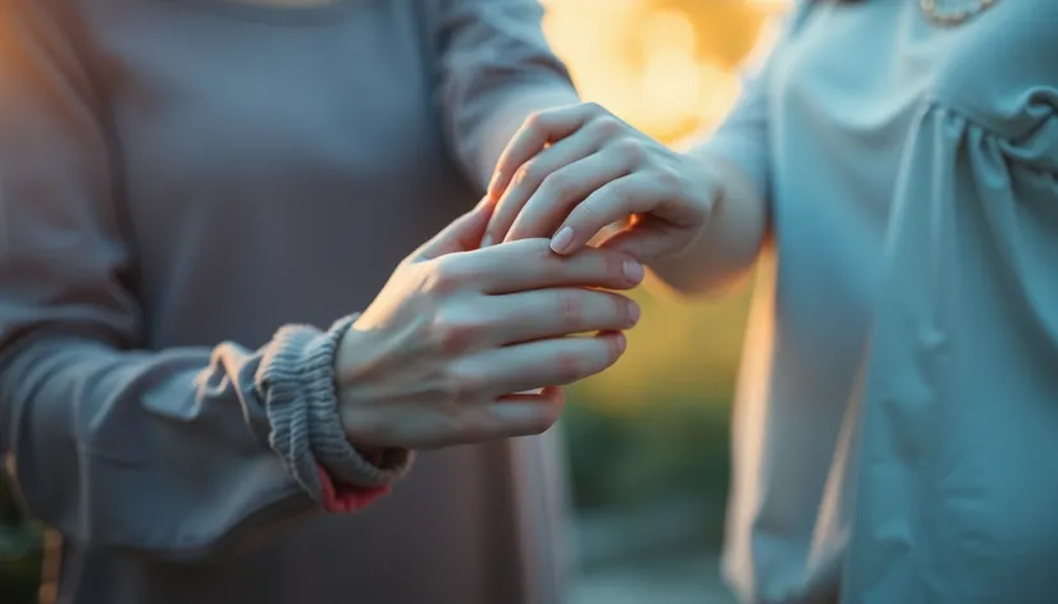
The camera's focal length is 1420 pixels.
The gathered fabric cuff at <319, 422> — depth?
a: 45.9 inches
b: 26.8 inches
b
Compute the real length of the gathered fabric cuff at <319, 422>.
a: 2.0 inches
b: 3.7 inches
b
